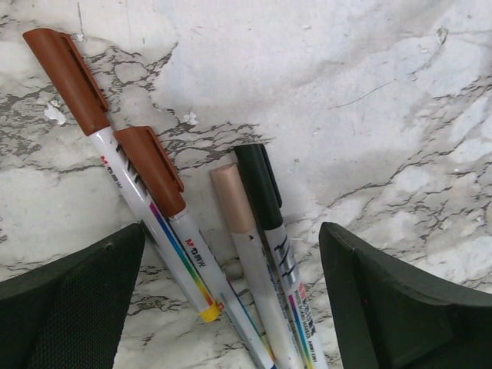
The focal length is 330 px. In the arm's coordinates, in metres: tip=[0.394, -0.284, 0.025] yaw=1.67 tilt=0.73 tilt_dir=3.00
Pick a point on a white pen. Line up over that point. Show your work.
White pen: at (238, 215)
Where the gripper would land: (228, 226)
Gap right in the picture ≈ 0.005 m
Gap up in the picture ≈ 0.006 m
Picture right, in the arm's axes = (cos(yaw), sin(yaw)) = (cos(1.67), sin(1.67)) = (-0.099, 0.995)
Picture up, in the arm's axes = (-sin(yaw), cos(yaw)) = (-0.995, -0.099)
Move = gap right × picture right + gap up × picture up = 0.005 × (-0.099, 0.995) + 0.006 × (-0.995, -0.099) = (-0.006, 0.004) m
New position = tip + move = (0.394, -0.284) + (-0.006, 0.004) = (0.388, -0.280) m
Length of the move = √((-0.006)² + 0.004²) = 0.007 m
Lined up before the move (within 0.02 m)? 0.007 < 0.02, so yes
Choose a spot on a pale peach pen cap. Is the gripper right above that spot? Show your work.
Pale peach pen cap: at (224, 176)
Where the gripper would land: (228, 226)
Gap right in the picture ≈ -0.002 m
Gap up in the picture ≈ 0.023 m
Picture right, in the arm's axes = (cos(yaw), sin(yaw)) = (cos(1.67), sin(1.67)) = (-0.099, 0.995)
Picture up, in the arm's axes = (-sin(yaw), cos(yaw)) = (-0.995, -0.099)
Move = gap right × picture right + gap up × picture up = -0.002 × (-0.099, 0.995) + 0.023 × (-0.995, -0.099) = (-0.023, -0.004) m
New position = tip + move = (0.394, -0.284) + (-0.023, -0.004) = (0.371, -0.288) m
Length of the move = √((-0.023)² + (-0.004)²) = 0.023 m
Lined up (within 0.02 m)? 0.023 ≥ 0.02, so no
